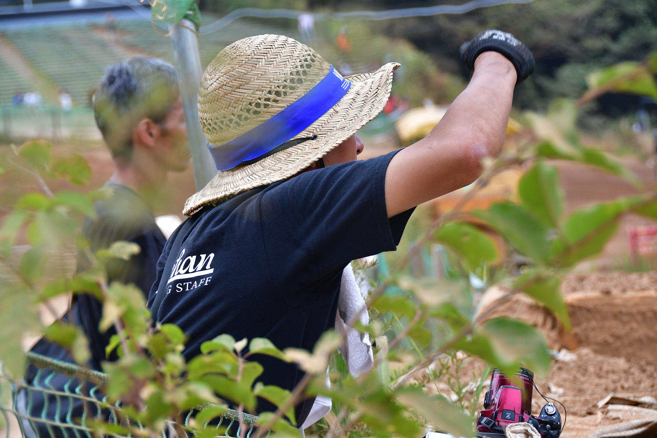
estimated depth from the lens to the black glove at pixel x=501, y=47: 1176 mm
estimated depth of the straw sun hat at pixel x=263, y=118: 1253 mm
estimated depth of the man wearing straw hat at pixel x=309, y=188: 1105 mm
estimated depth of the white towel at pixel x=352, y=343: 1332 mm
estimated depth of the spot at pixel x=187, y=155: 1787 mm
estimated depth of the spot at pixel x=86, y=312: 1578 mm
